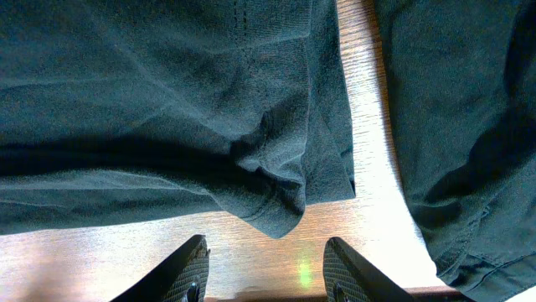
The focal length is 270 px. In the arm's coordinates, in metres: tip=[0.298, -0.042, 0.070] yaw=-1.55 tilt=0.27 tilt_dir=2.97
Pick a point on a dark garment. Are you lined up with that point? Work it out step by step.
Dark garment: at (129, 87)
Spot straight below the gripper: (271, 155)
Offset right in the picture ~ -0.074 m
Offset up in the picture ~ 0.025 m
Picture right, in the arm's axes = (cos(yaw), sin(yaw)) = (cos(-1.55), sin(-1.55)) = (0.021, -1.000)
Picture up, in the arm's axes = (-sin(yaw), cos(yaw)) = (1.000, 0.021)
Move = offset right * picture right + offset up * picture up = -0.074 * (0.021, -1.000) + 0.025 * (1.000, 0.021) = (0.023, 0.075) m
New position = tip + move = (0.298, -0.042) + (0.023, 0.075) = (0.321, 0.033) m
Length of the move = sqrt(0.023**2 + 0.075**2) = 0.078 m
Lined up (within 0.02 m)? 0.078 >= 0.02, so no
